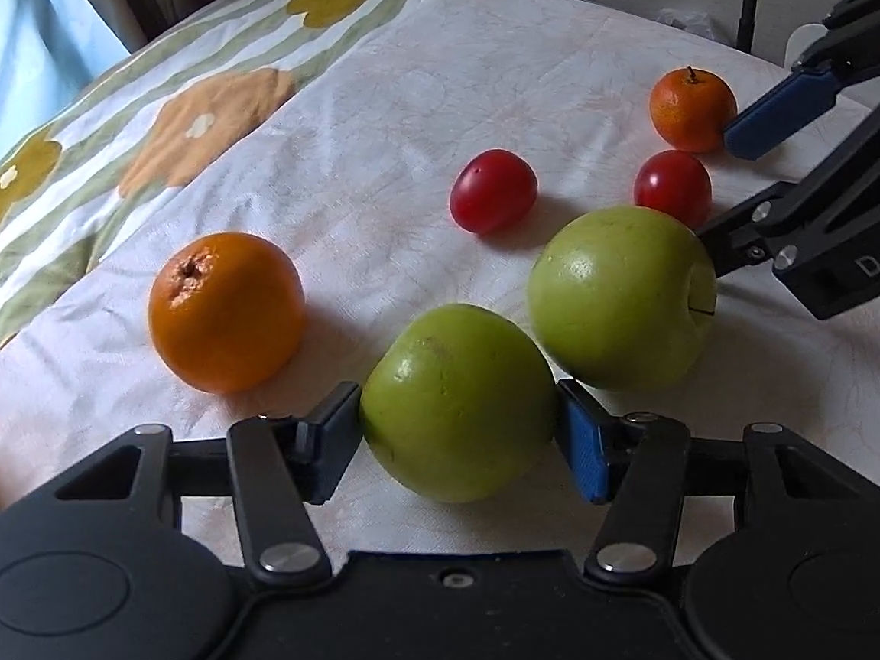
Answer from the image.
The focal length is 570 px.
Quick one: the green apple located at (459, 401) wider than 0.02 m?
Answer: yes
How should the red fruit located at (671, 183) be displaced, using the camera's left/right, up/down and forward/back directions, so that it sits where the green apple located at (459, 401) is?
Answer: 0.074 m left; 0.057 m down; 0.067 m back
